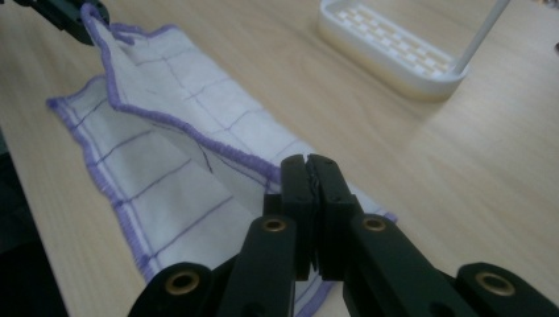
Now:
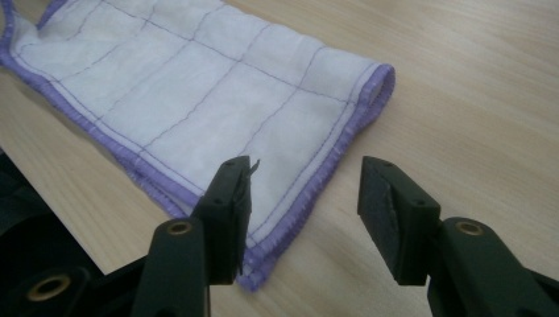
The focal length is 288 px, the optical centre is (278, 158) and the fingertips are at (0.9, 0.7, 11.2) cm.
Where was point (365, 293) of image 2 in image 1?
out of view
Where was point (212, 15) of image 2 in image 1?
[251, 115]
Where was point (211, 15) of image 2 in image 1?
[250, 114]
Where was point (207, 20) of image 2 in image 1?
[246, 117]
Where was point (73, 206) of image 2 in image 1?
[73, 275]
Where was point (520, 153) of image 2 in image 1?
out of view
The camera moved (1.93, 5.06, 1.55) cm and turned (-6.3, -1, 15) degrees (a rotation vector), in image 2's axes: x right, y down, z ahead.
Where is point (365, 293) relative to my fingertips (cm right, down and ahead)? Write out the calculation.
In image 1: out of view, so can't triangulate
Depth ≈ 12.2 cm
Right of the camera = (x − centre x) × depth ÷ focal length = (365 − 278) × 12.2 ÷ 288 = 3.7 cm
Down from the camera = (y − centre y) × depth ÷ focal length = (293 − 158) × 12.2 ÷ 288 = 5.7 cm
From the fingertips = (right, down, depth) − fingertips = (3.7, 5.7, 12.2) − (0.9, 0.7, 11.2) = (2.8, 5.0, 1.0) cm
Between the fingers? no
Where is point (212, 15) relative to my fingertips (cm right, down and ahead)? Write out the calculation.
In image 1: (251, 115)
Lens distortion: small
Without the rotation = (251, 115) rotated by (6.3, 1, -15) degrees = (241, 90)
Shift in y = 90 − 15 = 75 px
Pixels from centre = 90 − 158 = -68 px
Depth = (focal length × move down − pixels from centre × move ahead) ÷ shift = (288 × 5.06 − (-68) × 1.55) ÷ 75 = (1457.28 − (-105.4)) ÷ 75 = 1562.68 ÷ 75 = 20.8 cm
Right of the camera = (x − centre x) × depth ÷ focal length = (212 − 278) × 20.8 ÷ 288 = -4.8 cm
Down from the camera = (y − centre y) × depth ÷ focal length = (15 − 158) × 20.8 ÷ 288 = -10.3 cm
From the fingertips = (right, down, depth) − fingertips = (-4.8, -10.3, 20.8) − (0.9, 0.7, 11.2) = (-5.7, -11.0, 9.6) cm
Between the fingers? no
